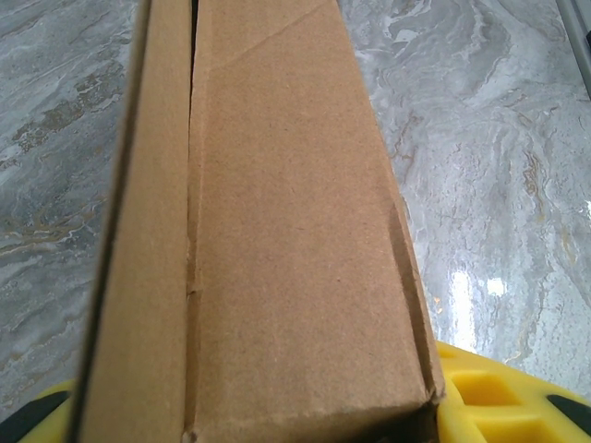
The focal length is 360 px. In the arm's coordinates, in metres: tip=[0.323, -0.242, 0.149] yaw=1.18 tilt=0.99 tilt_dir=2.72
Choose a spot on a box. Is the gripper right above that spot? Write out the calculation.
Box: at (259, 314)
Going straight down, the gripper lands at: (305, 358)
Gap right in the image ≈ -0.010 m
Gap up in the image ≈ 0.001 m
Image right, in the arm's axes = (cos(yaw), sin(yaw)) = (cos(1.18), sin(1.18)) = (0.381, 0.925)
Image up, in the arm's axes = (-sin(yaw), cos(yaw)) = (-0.925, 0.381)
Move = gap right × image right + gap up × image up = -0.010 × (0.381, 0.925) + 0.001 × (-0.925, 0.381) = (-0.005, -0.009) m
Goal = tip + move = (0.323, -0.242) + (-0.005, -0.009) = (0.318, -0.251) m
Distance to move = √((-0.005)² + (-0.009)²) = 0.010 m
Lined up (within 0.02 m)? 0.010 < 0.02, so yes
